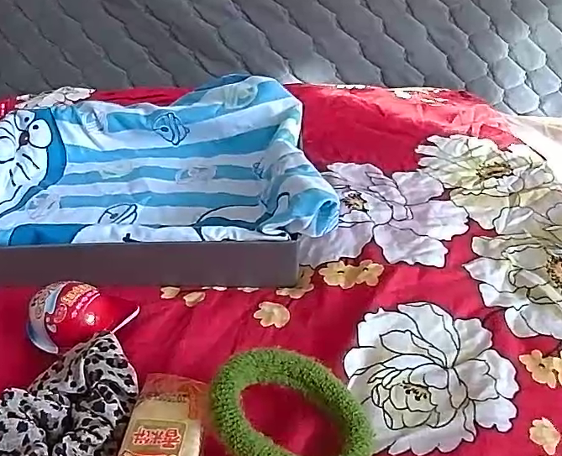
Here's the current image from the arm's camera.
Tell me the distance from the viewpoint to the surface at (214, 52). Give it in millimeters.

698mm.

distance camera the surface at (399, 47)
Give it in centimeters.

72.9cm.

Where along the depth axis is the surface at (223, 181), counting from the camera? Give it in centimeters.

42.9cm.

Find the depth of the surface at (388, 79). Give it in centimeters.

75.3cm.

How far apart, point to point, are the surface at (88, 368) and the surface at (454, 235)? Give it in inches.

11.1in.

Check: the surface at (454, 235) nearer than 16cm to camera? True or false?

False.

